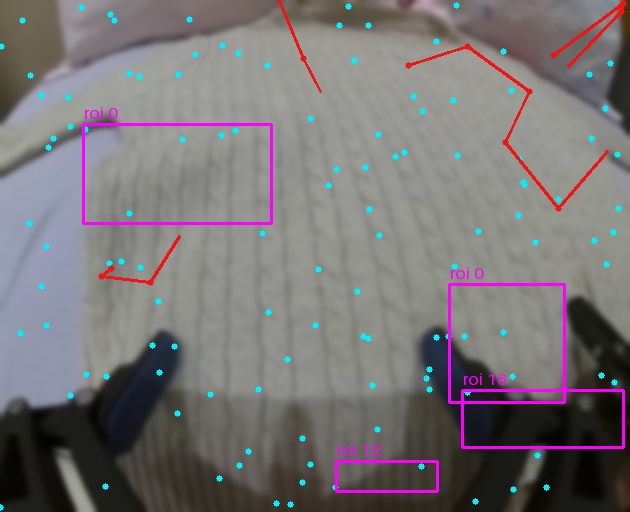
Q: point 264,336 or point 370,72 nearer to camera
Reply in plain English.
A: Point 264,336 is the nearer one.
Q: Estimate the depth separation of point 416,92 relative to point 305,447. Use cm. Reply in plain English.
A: Around 10.6 centimetres, I think.
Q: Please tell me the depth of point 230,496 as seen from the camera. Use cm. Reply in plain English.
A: Somewhere near 8.2 centimetres.
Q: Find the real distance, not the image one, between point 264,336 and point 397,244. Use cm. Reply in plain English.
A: Around 7.2 centimetres.
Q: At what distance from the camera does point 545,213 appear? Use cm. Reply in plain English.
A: Looks like 14.8 centimetres.
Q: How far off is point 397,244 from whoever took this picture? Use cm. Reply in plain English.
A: About 13.3 centimetres.
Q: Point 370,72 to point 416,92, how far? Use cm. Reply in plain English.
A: I get 4.5 centimetres.
